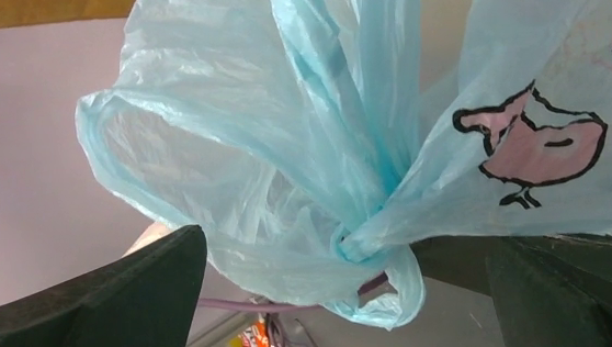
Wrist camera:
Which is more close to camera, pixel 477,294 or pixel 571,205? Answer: pixel 571,205
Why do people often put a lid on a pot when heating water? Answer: A lid traps heat, so the water boils sooner and less energy is used.
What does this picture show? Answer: It shows a close-up of a translucent pale blue plastic bag between two dark gripper fingers.
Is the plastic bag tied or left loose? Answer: It is tied, with its plastic gathered tightly together.
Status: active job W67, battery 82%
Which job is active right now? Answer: Job W67
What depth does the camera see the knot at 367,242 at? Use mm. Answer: 146
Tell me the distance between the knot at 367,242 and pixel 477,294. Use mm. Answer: 283
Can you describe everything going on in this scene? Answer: A thin, see-through light blue plastic bag fills most of the view, with a pink cartoon bird outlined in black printed on its right side. Dark gripper fingers reach in from the lower left and lower right corners. Behind the bag are a pale wall, a purplish cord and a small colourful item near the bottom.
